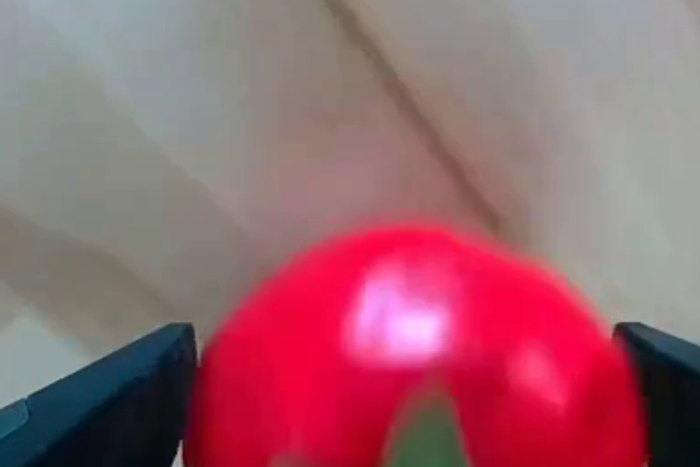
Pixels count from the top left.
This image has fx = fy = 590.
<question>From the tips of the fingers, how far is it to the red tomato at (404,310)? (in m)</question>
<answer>My estimate: 0.025 meters.</answer>
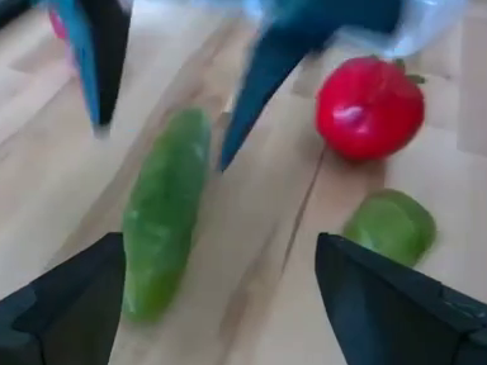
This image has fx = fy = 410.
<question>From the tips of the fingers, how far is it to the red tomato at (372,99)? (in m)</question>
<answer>My estimate: 0.194 meters.</answer>
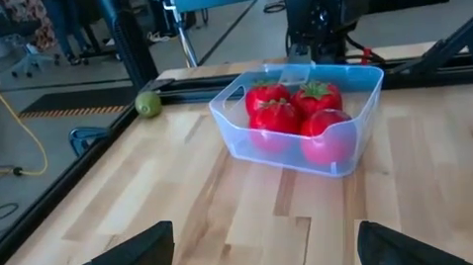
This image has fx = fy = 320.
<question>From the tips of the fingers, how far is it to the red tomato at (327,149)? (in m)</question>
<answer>My estimate: 0.273 meters.</answer>
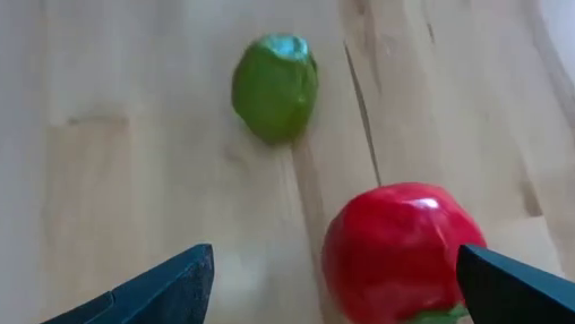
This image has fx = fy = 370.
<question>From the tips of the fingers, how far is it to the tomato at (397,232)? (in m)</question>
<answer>My estimate: 0.033 meters.</answer>
